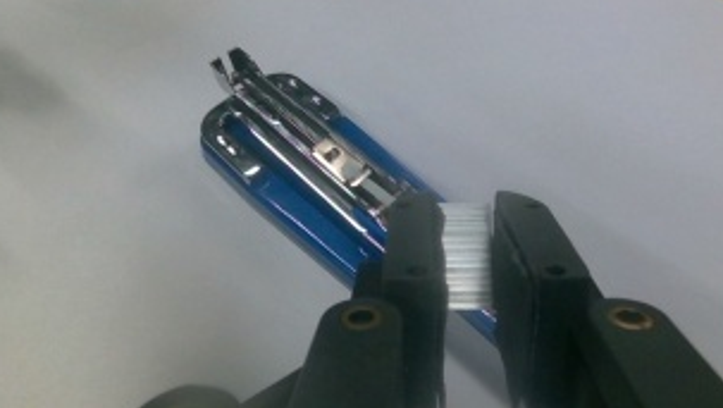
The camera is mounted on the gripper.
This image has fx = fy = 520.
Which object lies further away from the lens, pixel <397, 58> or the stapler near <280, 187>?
pixel <397, 58>

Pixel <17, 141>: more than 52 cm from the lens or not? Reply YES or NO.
NO.

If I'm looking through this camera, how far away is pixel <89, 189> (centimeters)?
25.2

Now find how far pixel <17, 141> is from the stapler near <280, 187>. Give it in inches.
5.9

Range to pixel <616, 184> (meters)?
0.211

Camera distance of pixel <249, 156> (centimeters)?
22.8

